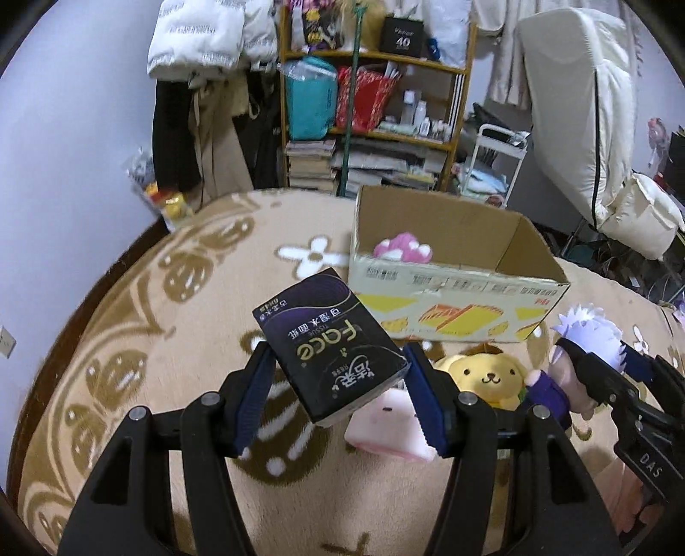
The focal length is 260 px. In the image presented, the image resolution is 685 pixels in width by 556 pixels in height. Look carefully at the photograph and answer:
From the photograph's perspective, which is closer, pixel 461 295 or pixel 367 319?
pixel 367 319

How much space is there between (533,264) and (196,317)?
1.433 feet

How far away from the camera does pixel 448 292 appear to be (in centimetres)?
22.1

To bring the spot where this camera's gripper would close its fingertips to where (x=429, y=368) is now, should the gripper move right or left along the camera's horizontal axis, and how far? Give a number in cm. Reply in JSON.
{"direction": "right", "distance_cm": 3.6}

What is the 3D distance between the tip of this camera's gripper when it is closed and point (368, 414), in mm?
95

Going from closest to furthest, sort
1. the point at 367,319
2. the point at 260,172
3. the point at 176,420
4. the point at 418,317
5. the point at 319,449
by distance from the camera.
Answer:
the point at 176,420 < the point at 367,319 < the point at 319,449 < the point at 418,317 < the point at 260,172

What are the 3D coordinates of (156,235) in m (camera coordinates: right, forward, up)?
(-0.866, 1.031, 0.206)

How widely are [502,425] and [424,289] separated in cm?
16.4

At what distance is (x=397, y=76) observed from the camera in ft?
2.47

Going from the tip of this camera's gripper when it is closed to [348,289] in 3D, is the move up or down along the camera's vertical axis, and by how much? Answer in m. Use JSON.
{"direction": "up", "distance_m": 0.030}

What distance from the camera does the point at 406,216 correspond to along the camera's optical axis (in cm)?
32.8

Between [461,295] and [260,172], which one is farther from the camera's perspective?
[260,172]

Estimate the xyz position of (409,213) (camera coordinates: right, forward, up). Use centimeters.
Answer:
(9.0, 32.5, 8.4)

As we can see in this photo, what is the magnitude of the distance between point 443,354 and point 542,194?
4.650 feet

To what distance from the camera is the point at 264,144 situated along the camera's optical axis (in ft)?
3.31

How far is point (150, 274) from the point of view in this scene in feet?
1.12

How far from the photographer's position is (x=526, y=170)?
104.0 cm

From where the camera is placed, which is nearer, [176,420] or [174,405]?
[176,420]

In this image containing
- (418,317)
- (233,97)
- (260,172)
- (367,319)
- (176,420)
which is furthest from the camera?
(260,172)

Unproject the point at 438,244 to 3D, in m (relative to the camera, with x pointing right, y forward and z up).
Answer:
(0.141, 0.354, 0.049)

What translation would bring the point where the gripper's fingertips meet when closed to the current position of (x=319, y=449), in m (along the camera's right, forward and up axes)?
(-0.017, 0.073, -0.119)

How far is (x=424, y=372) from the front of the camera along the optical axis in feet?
0.30

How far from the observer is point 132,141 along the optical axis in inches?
28.06

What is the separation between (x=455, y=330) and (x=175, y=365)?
1.026 feet

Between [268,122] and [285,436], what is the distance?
1144 millimetres

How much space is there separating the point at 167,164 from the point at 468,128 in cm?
110.3

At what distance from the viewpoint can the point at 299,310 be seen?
12.2cm
